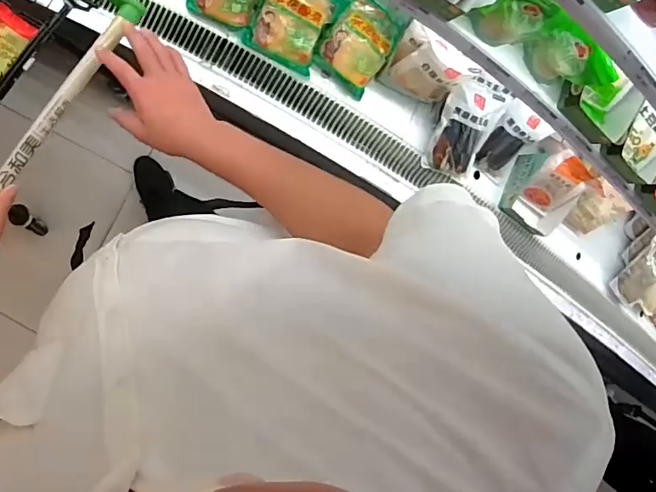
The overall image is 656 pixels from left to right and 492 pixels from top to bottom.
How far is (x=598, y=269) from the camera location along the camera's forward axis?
167.7 cm

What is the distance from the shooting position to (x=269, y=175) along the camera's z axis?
61.7 cm

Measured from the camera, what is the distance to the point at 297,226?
24.70 inches

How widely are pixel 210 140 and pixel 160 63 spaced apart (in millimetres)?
124

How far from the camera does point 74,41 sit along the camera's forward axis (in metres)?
1.071

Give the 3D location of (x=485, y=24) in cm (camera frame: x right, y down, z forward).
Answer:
(31.1, -37.7, 87.1)

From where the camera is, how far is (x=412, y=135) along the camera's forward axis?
131.3cm

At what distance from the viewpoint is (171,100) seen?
618 millimetres

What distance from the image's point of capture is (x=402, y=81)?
1234mm

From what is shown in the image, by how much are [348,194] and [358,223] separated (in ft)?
0.126

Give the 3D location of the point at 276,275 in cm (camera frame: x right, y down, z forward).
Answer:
(-3.6, 2.0, 36.5)

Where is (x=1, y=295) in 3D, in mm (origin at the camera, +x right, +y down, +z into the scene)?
(-1040, 186, 1462)

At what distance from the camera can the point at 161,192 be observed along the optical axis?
155.0 cm

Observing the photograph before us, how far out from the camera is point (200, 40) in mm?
1104
